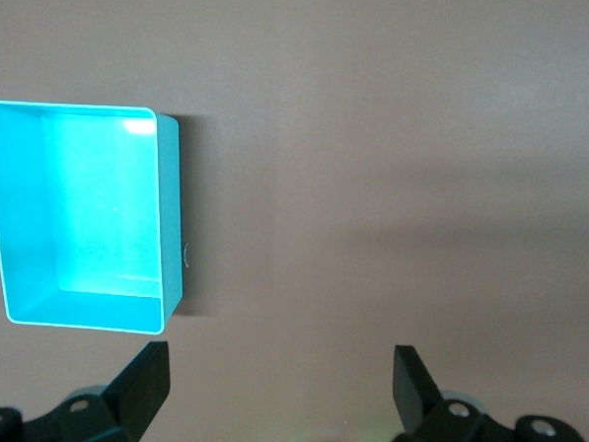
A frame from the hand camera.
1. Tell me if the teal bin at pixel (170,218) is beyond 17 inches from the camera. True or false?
true
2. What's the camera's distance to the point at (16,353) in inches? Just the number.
27.9
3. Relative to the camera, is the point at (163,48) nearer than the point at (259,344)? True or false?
true
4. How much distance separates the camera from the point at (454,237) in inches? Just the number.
23.5
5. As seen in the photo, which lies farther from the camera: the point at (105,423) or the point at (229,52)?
point at (229,52)
